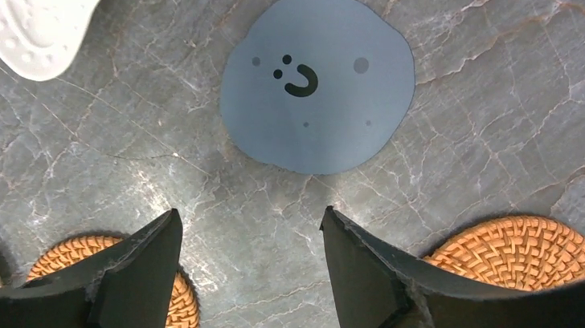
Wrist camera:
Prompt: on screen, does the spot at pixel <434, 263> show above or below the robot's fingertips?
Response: below

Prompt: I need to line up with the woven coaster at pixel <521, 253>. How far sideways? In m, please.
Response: right 0.139

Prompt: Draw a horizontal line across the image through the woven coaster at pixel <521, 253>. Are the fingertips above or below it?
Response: above

